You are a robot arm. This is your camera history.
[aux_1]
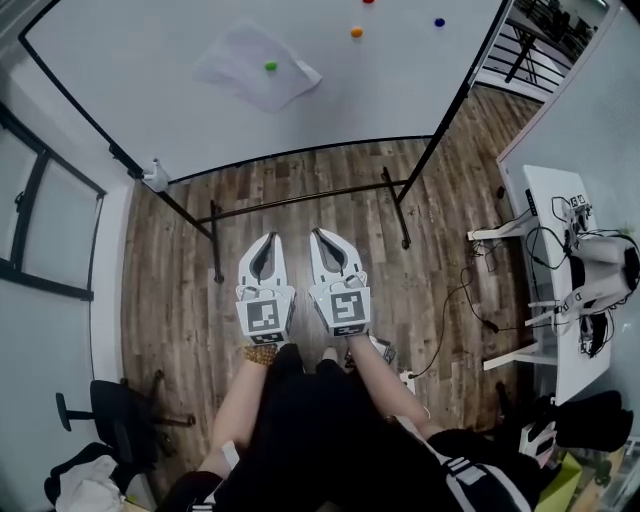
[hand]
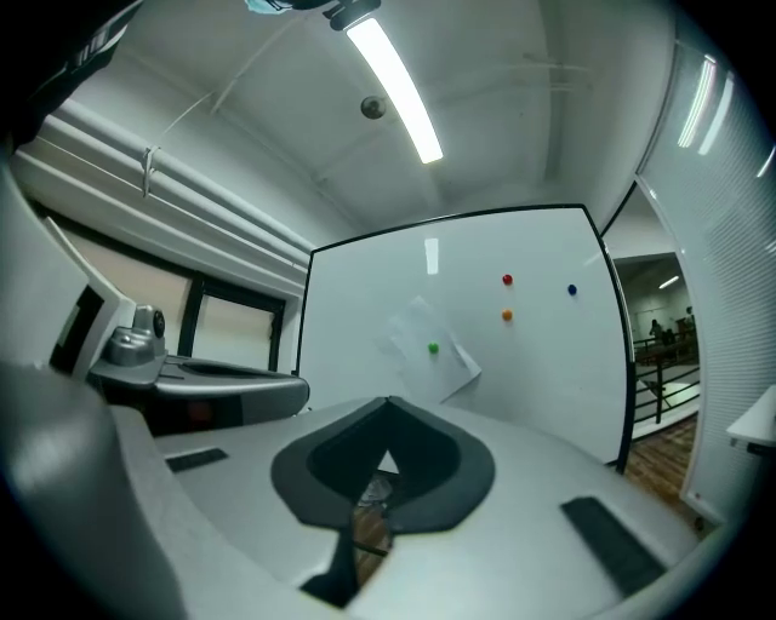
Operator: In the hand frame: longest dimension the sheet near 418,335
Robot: I make the sheet near 418,335 about 29.9 centimeters.
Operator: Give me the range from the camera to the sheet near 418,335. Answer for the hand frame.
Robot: Roughly 55.6 centimeters from the viewpoint.
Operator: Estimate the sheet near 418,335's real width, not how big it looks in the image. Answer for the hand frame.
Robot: I'd put it at 19.9 centimeters.
